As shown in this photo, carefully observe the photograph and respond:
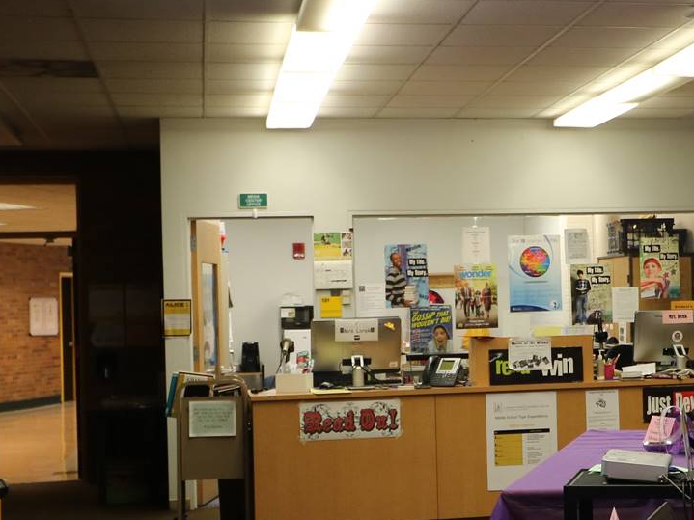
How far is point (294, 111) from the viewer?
947cm

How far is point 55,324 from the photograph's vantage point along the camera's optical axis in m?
20.5

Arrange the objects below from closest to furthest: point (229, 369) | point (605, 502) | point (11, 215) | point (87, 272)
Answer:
1. point (605, 502)
2. point (229, 369)
3. point (87, 272)
4. point (11, 215)

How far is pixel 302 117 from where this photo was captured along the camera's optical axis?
972 centimetres

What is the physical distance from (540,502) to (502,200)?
5923 mm

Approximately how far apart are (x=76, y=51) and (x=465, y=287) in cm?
442

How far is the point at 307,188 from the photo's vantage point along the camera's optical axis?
10.3 meters

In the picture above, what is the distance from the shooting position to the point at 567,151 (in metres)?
10.3

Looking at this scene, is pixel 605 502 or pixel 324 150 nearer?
pixel 605 502

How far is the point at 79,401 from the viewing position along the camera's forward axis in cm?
1211

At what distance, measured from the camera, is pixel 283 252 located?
12886mm

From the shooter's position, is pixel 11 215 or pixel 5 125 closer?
pixel 5 125

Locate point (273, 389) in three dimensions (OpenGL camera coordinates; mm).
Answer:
(-500, -919, -9006)

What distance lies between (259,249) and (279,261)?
242mm

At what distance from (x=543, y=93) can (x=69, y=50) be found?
3299 millimetres

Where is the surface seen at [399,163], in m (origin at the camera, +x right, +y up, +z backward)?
(0.44, 0.79, -10.31)

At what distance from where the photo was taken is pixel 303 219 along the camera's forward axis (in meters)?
11.0

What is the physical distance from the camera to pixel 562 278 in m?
11.2

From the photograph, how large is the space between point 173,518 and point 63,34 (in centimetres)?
343

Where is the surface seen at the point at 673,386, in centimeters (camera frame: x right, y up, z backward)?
(216, -84, -802)

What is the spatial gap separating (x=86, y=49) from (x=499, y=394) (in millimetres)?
3282

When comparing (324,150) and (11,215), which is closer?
(324,150)

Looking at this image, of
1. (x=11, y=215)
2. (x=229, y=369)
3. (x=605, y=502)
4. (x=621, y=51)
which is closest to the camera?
(x=605, y=502)
